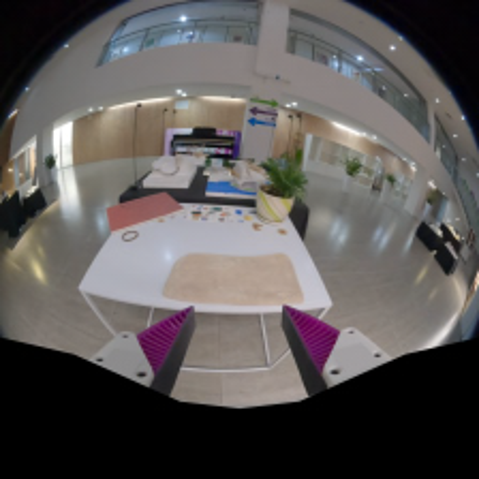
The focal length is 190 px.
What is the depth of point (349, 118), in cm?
330.5
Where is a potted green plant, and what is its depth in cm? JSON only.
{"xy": [279, 187], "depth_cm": 77.4}
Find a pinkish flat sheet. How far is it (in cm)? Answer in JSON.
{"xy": [146, 210], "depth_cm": 81.9}
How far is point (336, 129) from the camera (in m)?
4.94
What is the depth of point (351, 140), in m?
5.09
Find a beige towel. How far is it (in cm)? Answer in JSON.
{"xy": [236, 276], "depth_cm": 55.5}
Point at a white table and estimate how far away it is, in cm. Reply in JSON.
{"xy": [129, 274], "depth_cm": 50.5}
